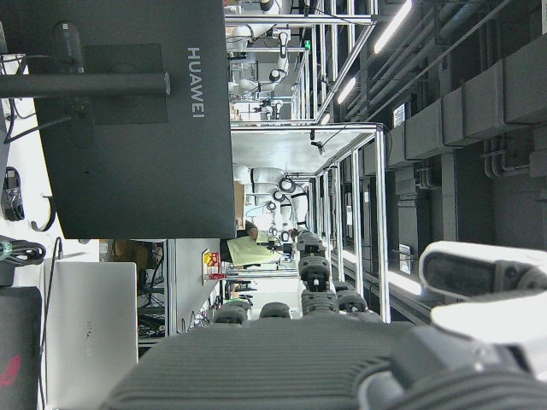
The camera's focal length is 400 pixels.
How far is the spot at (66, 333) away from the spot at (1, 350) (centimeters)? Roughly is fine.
20cm
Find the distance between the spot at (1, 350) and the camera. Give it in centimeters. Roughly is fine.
62cm
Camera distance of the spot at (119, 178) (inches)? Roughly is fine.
28in
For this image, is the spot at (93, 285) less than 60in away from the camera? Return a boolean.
true
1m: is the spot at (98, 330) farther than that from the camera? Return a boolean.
false
